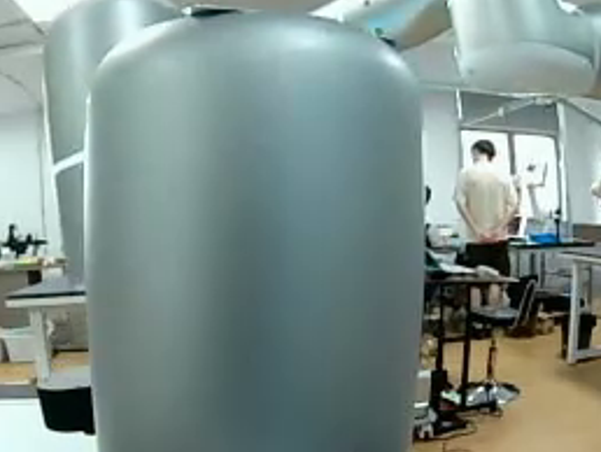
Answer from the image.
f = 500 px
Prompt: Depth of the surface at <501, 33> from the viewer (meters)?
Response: 0.42 m

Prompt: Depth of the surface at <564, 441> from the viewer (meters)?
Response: 1.84 m

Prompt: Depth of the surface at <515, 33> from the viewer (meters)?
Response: 0.41 m

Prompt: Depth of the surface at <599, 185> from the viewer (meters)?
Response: 2.81 m

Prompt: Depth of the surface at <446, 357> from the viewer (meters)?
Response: 2.94 m

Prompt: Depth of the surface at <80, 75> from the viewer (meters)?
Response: 0.27 m

